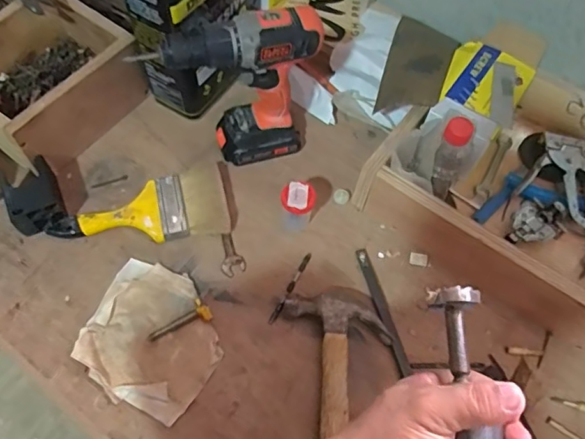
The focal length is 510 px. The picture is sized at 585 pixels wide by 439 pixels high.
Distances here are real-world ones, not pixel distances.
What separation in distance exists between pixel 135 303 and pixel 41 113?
264mm

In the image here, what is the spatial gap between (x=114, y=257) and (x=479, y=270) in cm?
47.6

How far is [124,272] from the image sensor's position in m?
0.654

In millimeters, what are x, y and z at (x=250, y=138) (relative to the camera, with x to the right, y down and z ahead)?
(-59, -114, 716)

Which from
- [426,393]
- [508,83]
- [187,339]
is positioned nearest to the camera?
[426,393]

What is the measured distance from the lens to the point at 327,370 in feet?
1.947

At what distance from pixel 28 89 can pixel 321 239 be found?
46.9cm

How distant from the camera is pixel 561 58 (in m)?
0.713

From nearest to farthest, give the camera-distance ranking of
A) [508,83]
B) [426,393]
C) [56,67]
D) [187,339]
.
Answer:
[426,393], [187,339], [508,83], [56,67]

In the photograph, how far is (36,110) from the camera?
63.3cm

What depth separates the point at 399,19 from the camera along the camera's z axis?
2.626 feet

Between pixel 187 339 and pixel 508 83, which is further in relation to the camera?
pixel 508 83

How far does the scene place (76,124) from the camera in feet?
2.280

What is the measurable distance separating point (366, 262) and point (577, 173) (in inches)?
12.87

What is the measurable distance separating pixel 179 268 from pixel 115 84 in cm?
27.4

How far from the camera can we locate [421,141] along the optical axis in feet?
2.106

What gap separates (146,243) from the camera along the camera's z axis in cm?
67.4

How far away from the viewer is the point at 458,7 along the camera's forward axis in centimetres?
75.8

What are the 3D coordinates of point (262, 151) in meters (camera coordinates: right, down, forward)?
(-0.044, -0.098, 0.736)

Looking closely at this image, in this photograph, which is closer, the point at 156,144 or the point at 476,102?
the point at 476,102

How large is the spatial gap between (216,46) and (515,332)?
499 millimetres

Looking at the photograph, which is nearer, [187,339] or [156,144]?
[187,339]

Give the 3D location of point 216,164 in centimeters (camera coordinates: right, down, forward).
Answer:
(-10.9, -7.8, 73.1)
